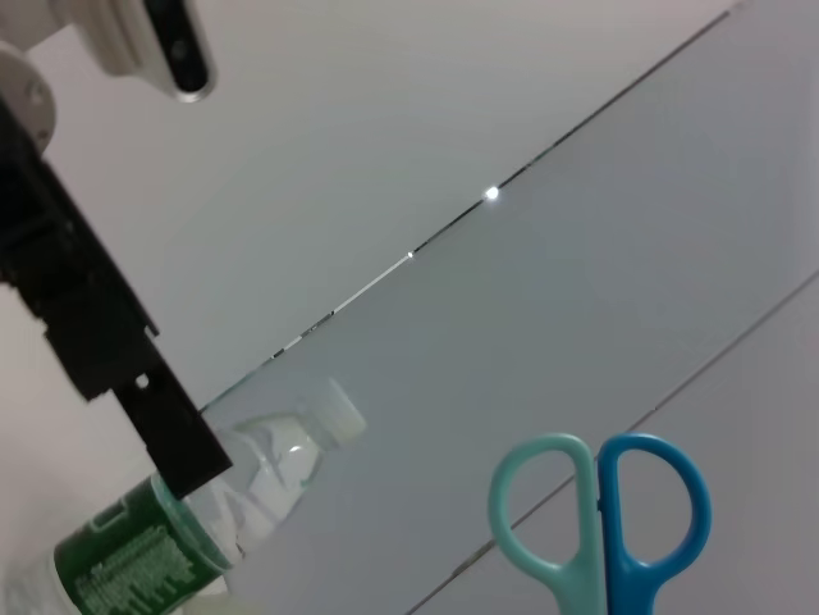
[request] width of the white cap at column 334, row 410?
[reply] approx. 1.7 cm
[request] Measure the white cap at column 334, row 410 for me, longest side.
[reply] approx. 3.1 cm
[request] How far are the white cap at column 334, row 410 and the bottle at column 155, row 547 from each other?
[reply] approx. 9.9 cm
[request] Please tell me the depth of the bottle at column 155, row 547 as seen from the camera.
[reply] approx. 34.8 cm
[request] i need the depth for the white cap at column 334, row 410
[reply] approx. 37.6 cm
